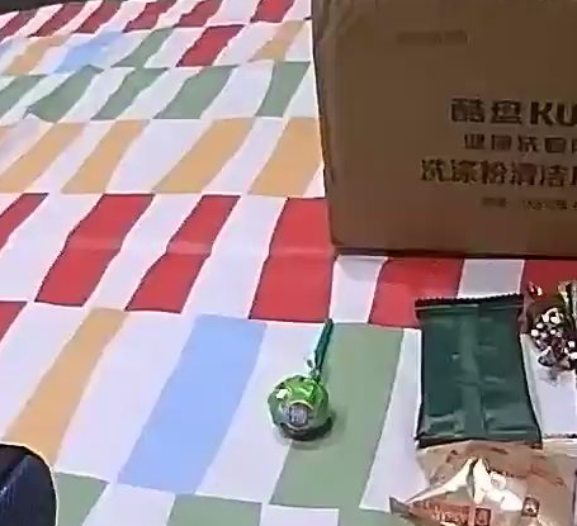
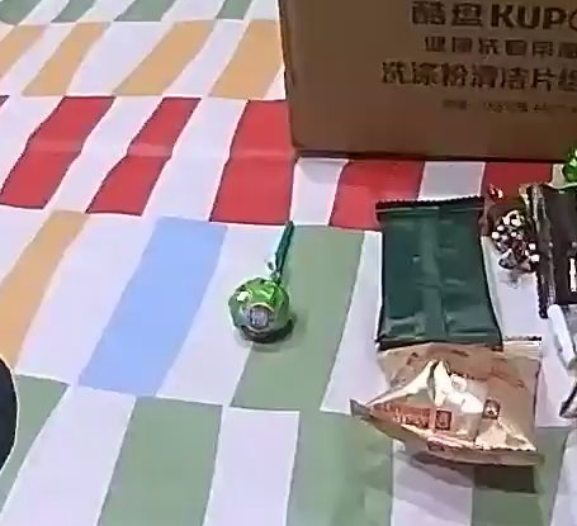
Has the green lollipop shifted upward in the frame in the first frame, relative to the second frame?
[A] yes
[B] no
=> [B] no
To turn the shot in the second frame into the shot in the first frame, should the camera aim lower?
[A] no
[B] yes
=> [A] no
